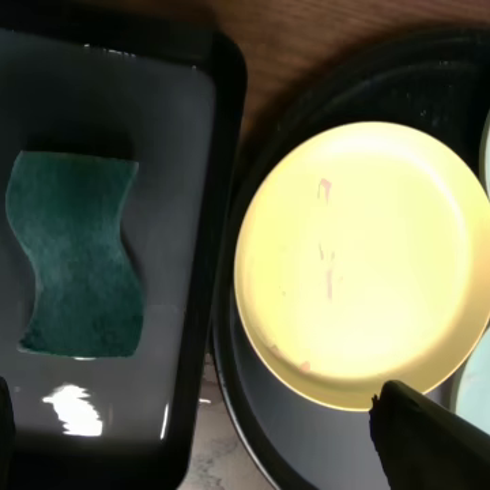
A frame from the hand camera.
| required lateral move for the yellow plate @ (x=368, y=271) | right |
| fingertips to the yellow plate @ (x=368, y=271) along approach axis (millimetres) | 193 |
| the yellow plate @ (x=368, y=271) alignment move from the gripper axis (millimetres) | right 120; down 77 |
